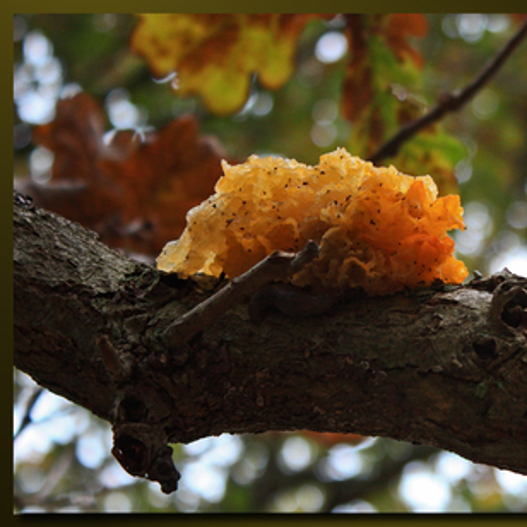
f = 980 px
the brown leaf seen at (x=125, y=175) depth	9.4 inches
